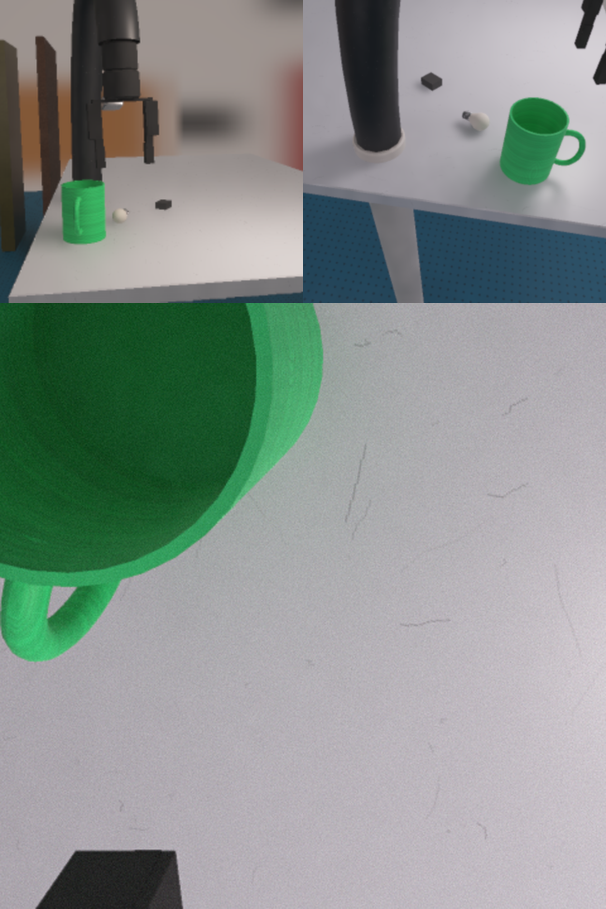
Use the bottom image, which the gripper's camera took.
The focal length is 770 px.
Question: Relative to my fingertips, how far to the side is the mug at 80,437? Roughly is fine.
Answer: Estimate: 11 cm to the left.

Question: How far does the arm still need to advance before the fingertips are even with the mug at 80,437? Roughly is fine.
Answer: Still 14 cm.

